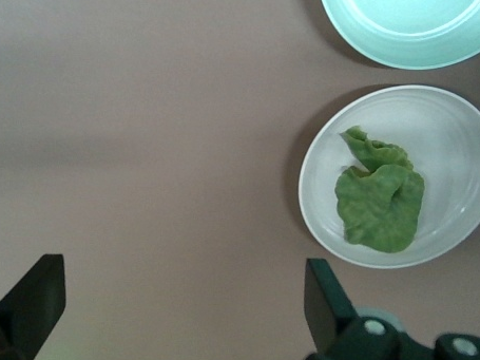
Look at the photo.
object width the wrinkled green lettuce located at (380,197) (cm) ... 8
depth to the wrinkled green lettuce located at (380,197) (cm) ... 40
